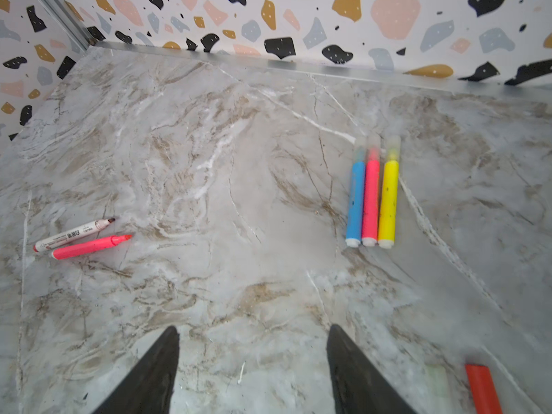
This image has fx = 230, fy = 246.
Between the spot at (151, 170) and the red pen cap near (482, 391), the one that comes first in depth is the red pen cap near (482, 391).
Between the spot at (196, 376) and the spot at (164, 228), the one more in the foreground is the spot at (196, 376).
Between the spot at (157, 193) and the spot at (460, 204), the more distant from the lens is the spot at (157, 193).
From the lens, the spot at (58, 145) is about 403 mm away.
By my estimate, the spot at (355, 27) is 349 mm from the camera.
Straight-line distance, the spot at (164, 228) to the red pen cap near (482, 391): 353 mm.
